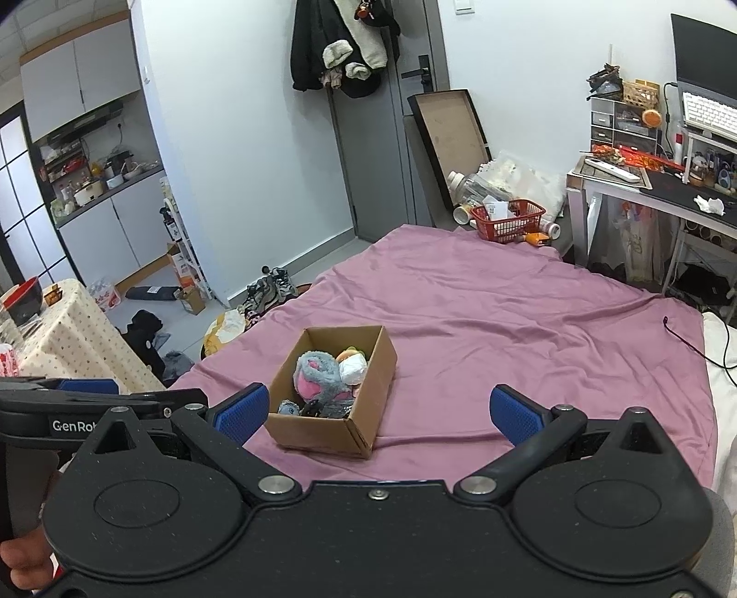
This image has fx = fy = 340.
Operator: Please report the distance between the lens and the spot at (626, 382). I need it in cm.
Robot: Roughly 43.9 cm
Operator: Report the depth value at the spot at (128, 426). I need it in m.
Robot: Roughly 0.066 m
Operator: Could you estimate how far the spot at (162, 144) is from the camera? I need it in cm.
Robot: Roughly 120.3 cm
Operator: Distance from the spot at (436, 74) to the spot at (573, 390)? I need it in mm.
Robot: Roughly 1259 mm
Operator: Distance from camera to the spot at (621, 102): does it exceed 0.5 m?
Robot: Yes
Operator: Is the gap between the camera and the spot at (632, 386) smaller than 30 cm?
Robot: No
